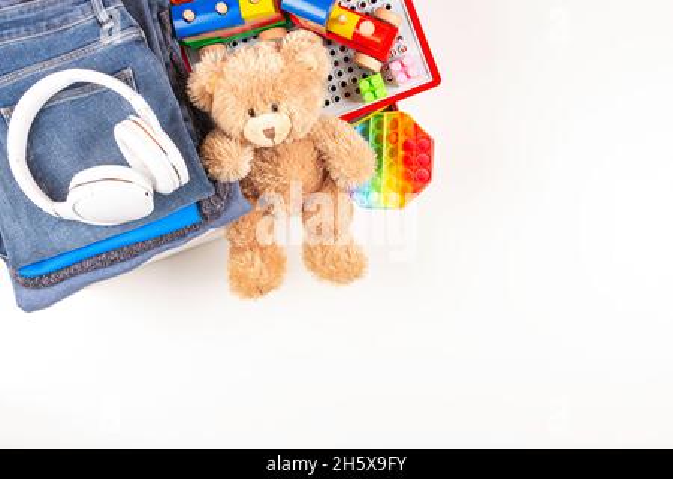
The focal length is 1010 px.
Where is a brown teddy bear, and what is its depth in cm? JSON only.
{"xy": [281, 159], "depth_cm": 123.6}
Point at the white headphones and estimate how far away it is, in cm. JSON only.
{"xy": [109, 180], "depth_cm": 102.6}
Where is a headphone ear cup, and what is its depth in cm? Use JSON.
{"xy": [109, 195], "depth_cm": 103.3}
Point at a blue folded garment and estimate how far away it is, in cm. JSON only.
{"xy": [135, 259], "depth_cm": 121.4}
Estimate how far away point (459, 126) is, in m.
1.49
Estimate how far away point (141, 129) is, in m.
1.04
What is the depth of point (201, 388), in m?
1.49
